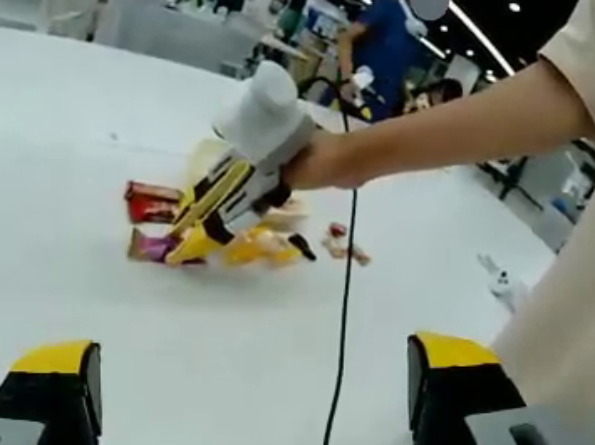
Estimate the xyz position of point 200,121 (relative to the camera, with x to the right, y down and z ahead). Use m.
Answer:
(-0.202, -0.211, 0.703)

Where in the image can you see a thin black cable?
(342, 333)

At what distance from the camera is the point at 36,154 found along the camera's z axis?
14.53 inches

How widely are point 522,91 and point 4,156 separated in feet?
1.877

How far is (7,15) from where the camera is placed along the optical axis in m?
1.031

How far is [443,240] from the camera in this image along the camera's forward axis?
0.806 meters

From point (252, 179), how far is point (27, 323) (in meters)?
0.239

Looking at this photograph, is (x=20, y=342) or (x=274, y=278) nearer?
(x=20, y=342)

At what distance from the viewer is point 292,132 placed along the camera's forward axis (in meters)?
0.285

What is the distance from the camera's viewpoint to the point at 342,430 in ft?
0.966

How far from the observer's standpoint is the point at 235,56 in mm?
2167

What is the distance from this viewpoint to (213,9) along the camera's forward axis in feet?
8.889

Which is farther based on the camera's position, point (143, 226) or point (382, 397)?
point (143, 226)

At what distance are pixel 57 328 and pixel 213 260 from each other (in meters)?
0.199

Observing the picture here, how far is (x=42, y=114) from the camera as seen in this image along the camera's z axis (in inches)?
17.33

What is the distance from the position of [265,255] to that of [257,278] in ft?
0.130

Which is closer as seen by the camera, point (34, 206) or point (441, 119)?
point (441, 119)

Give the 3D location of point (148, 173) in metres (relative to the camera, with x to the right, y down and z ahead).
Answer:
(-0.212, -0.068, 0.471)
